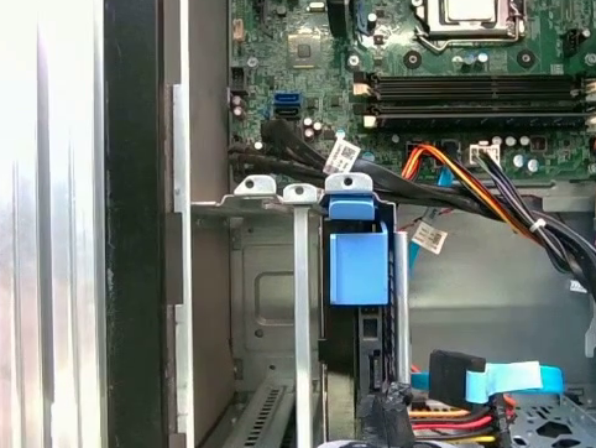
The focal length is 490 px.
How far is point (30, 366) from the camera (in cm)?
33.3
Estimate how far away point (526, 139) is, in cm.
30.9
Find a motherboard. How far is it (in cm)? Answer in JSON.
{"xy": [390, 36], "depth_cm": 32.0}
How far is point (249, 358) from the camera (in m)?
0.327
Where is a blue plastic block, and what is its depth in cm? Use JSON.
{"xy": [359, 255], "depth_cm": 17.9}
